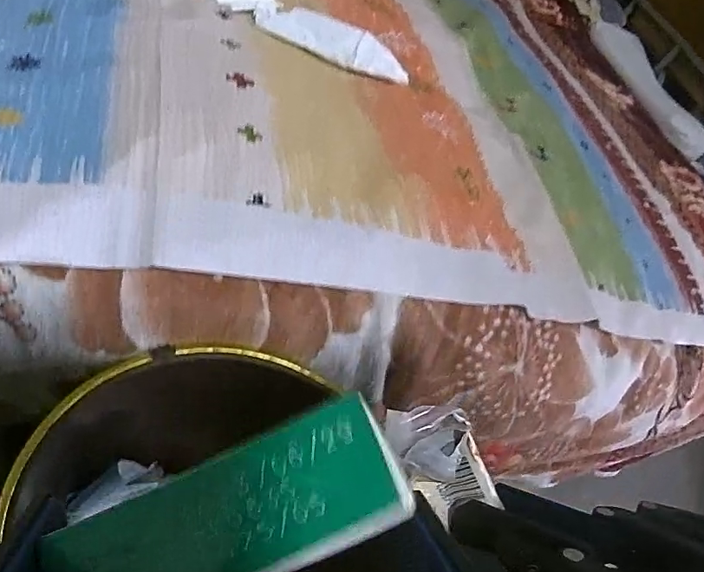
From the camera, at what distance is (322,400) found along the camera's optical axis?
0.31 metres

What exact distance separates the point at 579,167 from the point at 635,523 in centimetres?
49.4

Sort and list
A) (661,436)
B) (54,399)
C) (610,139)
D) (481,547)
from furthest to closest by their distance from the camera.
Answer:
(610,139), (661,436), (54,399), (481,547)

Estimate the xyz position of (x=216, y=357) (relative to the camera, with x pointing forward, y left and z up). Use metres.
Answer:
(0.280, 0.073, -0.039)

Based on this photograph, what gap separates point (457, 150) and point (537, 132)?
183mm

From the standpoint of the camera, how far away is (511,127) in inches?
21.15

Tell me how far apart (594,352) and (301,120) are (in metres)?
0.30

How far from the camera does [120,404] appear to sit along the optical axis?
276 mm

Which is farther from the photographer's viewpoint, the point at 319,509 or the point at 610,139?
the point at 610,139

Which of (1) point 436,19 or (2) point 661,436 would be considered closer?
(2) point 661,436

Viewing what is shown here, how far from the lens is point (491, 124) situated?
0.52m

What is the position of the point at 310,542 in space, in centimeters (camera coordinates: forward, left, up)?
(8.6, 0.6, -4.5)

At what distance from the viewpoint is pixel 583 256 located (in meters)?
0.46

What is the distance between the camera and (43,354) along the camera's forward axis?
242mm

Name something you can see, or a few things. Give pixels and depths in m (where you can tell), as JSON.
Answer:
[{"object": "round gold-rimmed bin", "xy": [45, 471]}, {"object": "striped bedspread", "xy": [10, 53], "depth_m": 0.269}]

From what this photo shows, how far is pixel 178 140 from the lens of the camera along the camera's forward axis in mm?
283

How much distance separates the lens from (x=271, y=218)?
0.29m

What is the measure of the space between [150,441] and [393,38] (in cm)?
45.5
